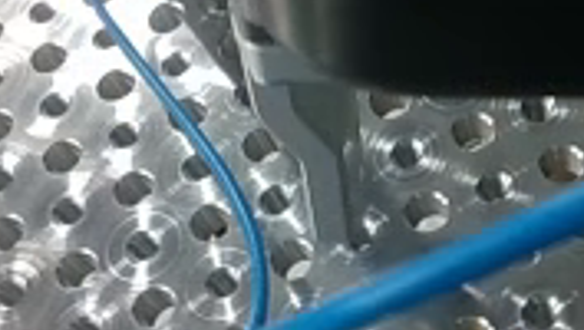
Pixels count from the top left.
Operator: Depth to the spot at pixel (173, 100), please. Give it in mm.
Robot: It's 228 millimeters away.
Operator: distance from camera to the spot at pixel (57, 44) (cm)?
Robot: The camera is 24.6 centimeters from the spot at pixel (57, 44).
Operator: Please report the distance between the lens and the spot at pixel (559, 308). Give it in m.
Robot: 0.178 meters from the camera.
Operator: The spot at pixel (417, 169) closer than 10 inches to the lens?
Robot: yes
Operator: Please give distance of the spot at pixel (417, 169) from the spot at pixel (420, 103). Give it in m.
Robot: Roughly 0.016 meters in a straight line.
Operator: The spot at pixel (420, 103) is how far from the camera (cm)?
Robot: Looks like 20.8 centimeters.
